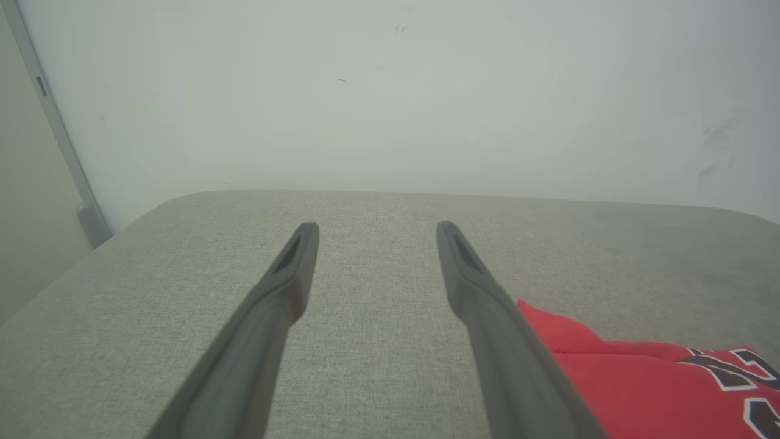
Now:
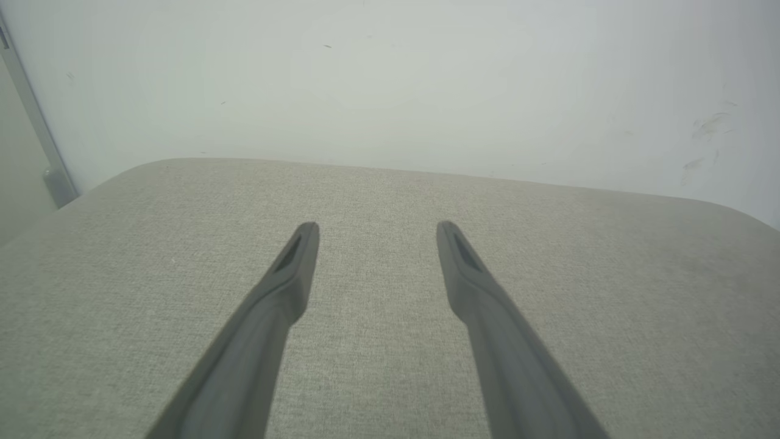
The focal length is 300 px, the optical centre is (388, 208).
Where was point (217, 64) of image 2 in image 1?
[238, 102]
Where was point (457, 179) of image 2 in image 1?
[472, 201]
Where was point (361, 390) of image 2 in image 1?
[397, 414]
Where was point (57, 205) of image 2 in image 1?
[92, 242]
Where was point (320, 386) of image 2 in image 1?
[359, 412]
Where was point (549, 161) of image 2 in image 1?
[561, 176]
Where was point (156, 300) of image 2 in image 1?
[200, 333]
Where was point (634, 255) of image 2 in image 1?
[653, 270]
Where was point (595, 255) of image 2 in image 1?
[614, 272]
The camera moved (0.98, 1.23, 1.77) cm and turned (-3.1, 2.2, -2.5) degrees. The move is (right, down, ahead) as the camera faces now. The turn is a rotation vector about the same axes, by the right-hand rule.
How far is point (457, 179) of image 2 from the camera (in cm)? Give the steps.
In image 1: (472, 201)
Lens distortion: small
With the camera's turn undone = (472, 201) rotated by (3.1, -2.2, 2.5) degrees = (460, 188)
Parallax in y = 188 - 179 = 9 px, too small to triangulate
Estimated depth ≈ 46.6 cm
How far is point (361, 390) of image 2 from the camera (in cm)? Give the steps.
In image 1: (397, 414)
Lens distortion: small
With the camera's turn undone = (397, 414) rotated by (3.1, -2.2, 2.5) degrees = (377, 391)
Parallax in x = 377 - 361 = 16 px
Pixels from centre = 377 - 388 = -11 px
Depth = (focal length × move right - pixels from centre × move ahead) / parallax = (300 × 0.98 - (-11) × 1.77) / 16 = (294 - (-19.47)) / 16 = 313.47 / 16 = 19.6 cm
